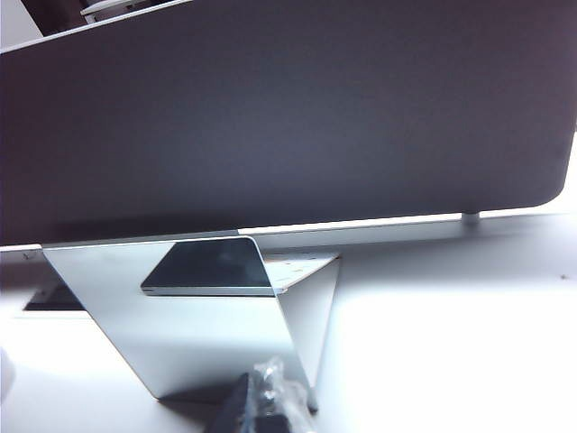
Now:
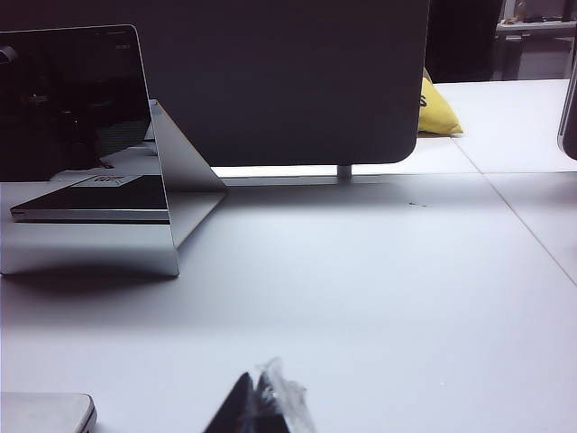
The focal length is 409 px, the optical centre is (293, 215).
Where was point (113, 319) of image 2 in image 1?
out of view
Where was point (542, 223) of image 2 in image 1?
out of view
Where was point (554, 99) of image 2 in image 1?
out of view
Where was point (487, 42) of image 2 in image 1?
out of view
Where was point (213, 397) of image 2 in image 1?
out of view
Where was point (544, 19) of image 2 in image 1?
out of view
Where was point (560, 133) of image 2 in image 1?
out of view
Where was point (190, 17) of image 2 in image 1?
[283, 97]
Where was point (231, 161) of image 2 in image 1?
[340, 219]
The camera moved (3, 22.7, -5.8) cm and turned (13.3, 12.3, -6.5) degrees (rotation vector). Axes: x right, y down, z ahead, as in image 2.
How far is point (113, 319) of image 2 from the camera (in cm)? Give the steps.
Match in image 1: out of view, so can't triangulate
Estimated depth: about 35.8 cm
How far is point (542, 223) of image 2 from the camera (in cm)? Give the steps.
Match in image 1: out of view, so can't triangulate
Estimated depth: about 48.7 cm
